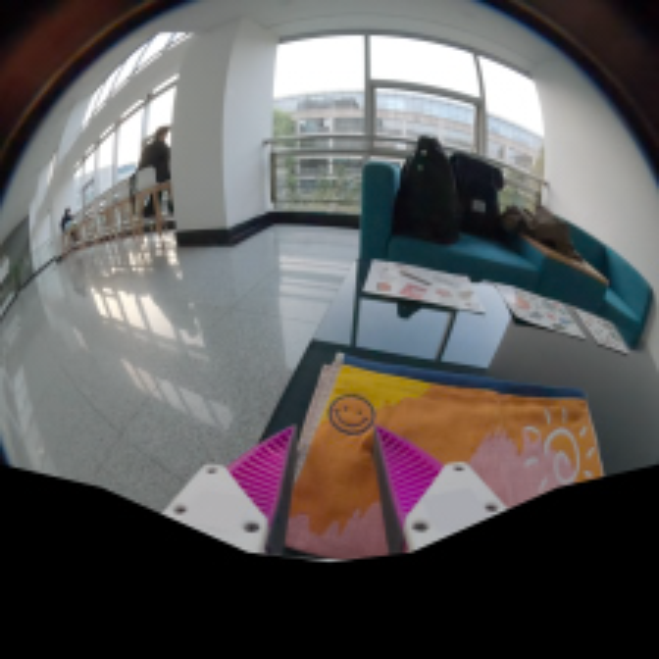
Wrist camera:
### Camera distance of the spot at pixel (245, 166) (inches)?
I'd say 82.3 in.

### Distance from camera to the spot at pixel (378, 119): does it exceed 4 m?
No.

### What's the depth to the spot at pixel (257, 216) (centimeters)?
Roughly 253.4 cm.

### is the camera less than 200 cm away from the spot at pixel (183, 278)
Yes.

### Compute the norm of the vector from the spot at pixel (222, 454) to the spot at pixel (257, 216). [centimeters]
Estimated: 250.5 cm.

